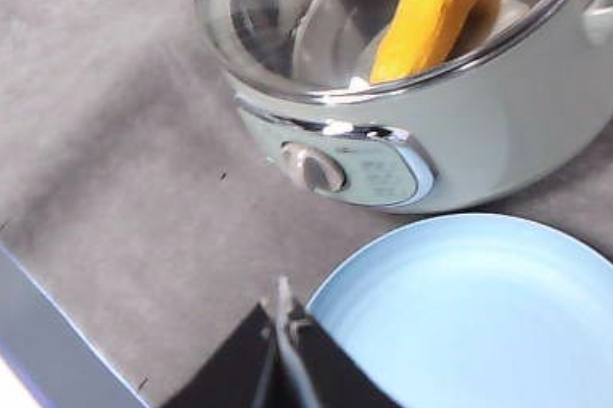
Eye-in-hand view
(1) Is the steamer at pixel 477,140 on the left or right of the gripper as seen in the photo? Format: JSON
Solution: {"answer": "right"}
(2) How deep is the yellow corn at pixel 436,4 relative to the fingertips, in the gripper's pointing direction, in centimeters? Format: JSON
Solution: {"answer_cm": 31.3}
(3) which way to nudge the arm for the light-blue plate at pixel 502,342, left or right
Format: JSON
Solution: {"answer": "right"}
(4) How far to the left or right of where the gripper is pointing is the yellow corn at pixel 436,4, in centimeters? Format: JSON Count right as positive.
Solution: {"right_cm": 9.2}
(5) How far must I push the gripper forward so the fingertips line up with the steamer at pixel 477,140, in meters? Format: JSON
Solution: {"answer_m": 0.230}
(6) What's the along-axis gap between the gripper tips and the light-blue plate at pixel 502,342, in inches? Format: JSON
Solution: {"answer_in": 8.4}
